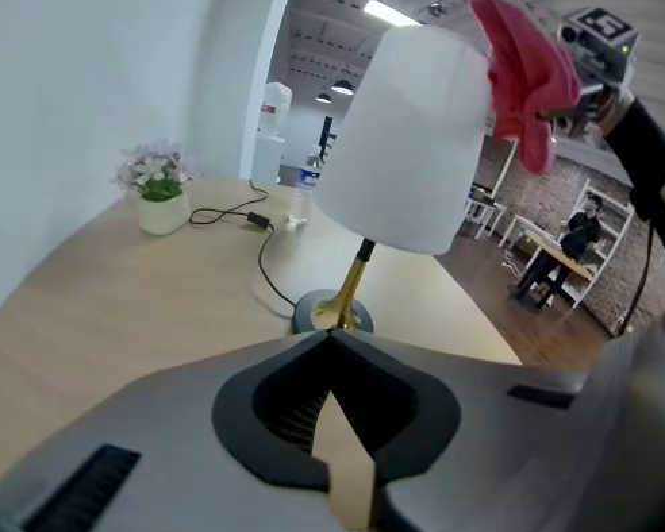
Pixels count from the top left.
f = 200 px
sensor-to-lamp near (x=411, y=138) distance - 12 centimetres
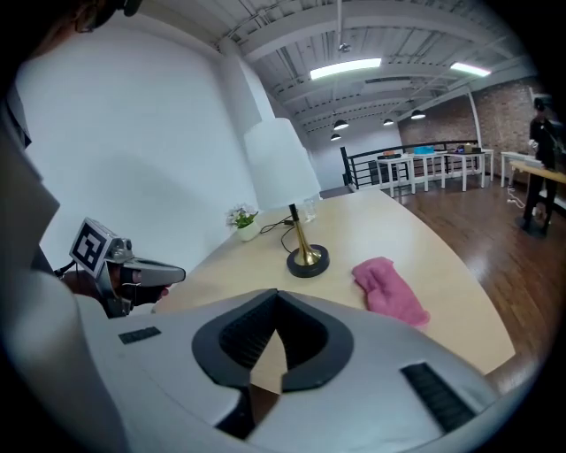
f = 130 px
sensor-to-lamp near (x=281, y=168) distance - 24 centimetres
